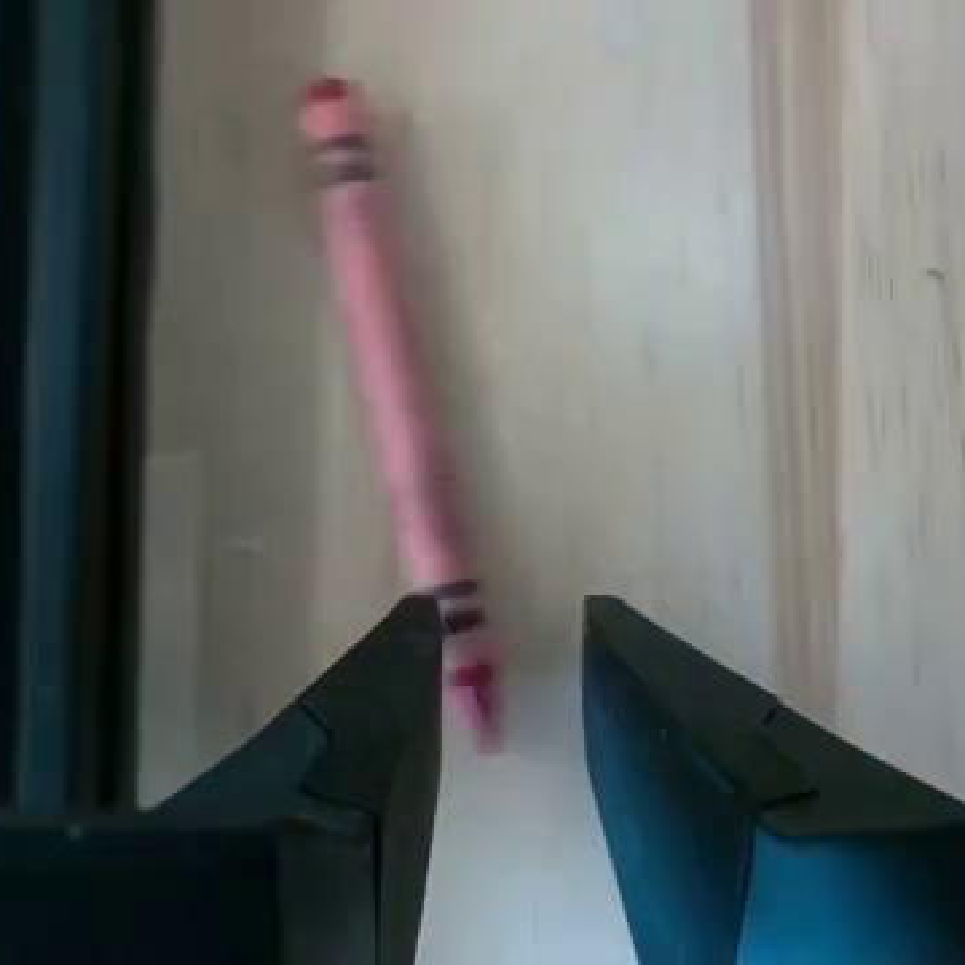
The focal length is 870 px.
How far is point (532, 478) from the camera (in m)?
0.116
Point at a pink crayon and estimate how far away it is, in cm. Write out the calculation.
Pixel: (395, 390)
Endpoints: (326, 75), (480, 749)
Size in the image = √((480 - 326)² + (749 - 75)²) = 691 px
Physical size ≈ 8.9 cm
Depth = focal length · physical size / size in the image = 870 · 8.9 / 691 = 11.2 cm
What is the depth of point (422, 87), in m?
0.116
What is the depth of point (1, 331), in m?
0.100
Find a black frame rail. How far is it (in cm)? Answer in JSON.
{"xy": [54, 403], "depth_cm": 10.1}
